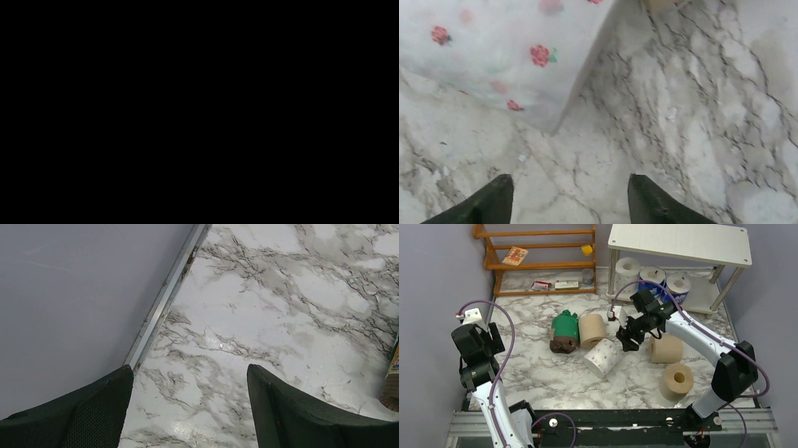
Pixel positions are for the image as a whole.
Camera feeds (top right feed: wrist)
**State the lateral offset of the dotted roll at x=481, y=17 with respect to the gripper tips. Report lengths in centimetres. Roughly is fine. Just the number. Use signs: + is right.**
-4

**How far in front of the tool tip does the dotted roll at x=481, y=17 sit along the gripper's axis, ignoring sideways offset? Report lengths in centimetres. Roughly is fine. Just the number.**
6

